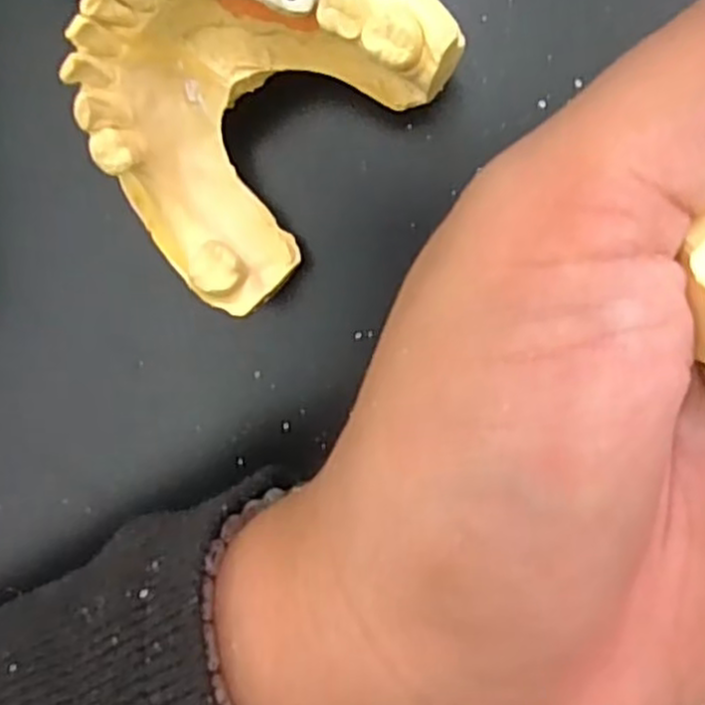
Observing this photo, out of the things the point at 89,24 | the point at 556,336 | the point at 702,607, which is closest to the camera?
the point at 556,336

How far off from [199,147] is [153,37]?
0.02 m

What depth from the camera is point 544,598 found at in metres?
0.08

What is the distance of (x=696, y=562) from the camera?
0.10 meters

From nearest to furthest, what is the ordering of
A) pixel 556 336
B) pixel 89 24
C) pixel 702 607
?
pixel 556 336 → pixel 702 607 → pixel 89 24

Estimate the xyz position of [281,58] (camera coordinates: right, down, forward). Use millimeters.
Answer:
(-14, -59, 146)

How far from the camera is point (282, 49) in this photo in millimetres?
147

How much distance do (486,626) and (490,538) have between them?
0.038 ft

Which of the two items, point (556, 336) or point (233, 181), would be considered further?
point (233, 181)

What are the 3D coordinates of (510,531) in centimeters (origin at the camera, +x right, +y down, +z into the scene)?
(1.7, 1.9, 7.9)

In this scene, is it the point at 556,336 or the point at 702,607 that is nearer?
the point at 556,336

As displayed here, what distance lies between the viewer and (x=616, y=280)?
0.250ft

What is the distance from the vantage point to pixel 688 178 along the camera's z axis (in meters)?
0.08

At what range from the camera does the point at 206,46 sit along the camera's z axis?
0.14 meters

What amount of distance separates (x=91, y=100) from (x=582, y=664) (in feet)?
0.39

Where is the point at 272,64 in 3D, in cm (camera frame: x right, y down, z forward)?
(-1.6, -5.7, 14.5)

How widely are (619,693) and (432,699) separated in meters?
0.03

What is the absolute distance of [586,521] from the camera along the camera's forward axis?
8.0cm

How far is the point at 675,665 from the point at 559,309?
0.182ft

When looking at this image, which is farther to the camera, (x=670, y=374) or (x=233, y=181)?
(x=233, y=181)

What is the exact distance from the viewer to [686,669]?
10.0cm

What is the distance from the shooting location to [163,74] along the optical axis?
14.6cm
